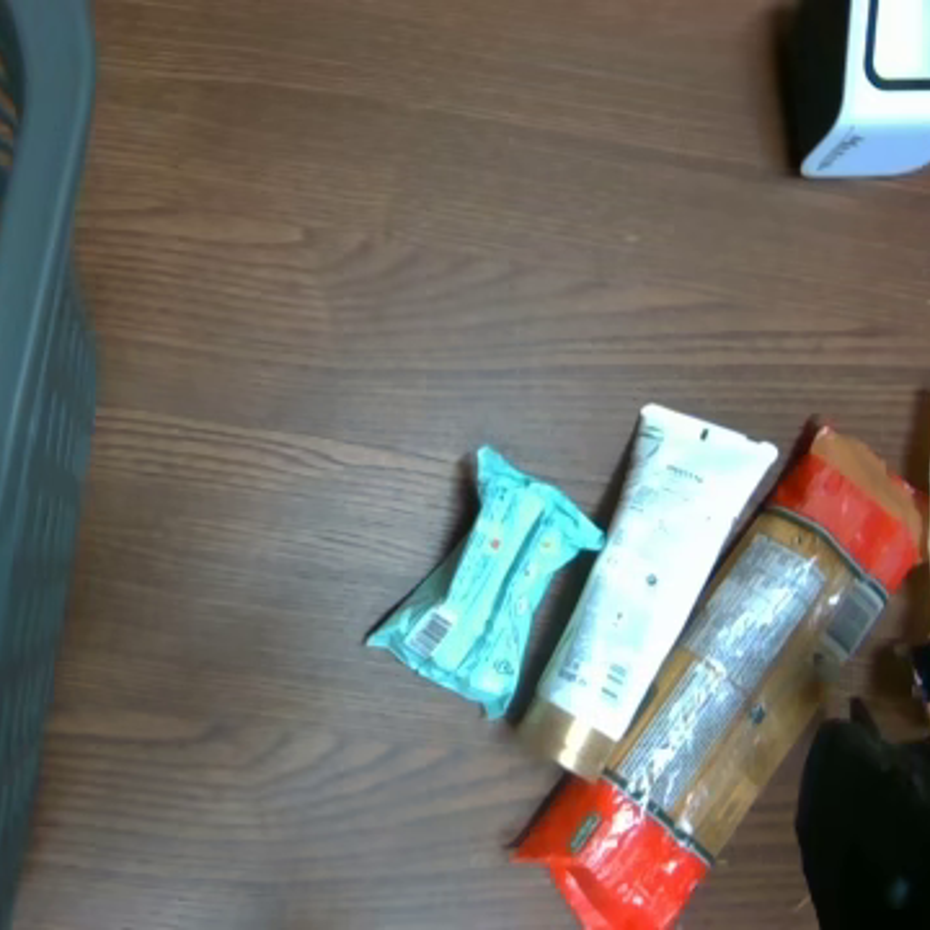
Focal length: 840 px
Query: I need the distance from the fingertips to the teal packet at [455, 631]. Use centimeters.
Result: 35.2
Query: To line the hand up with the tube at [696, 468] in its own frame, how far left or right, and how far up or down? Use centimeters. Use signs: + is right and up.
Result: 19.3, -13.3
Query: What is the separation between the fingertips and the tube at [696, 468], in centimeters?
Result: 41.9
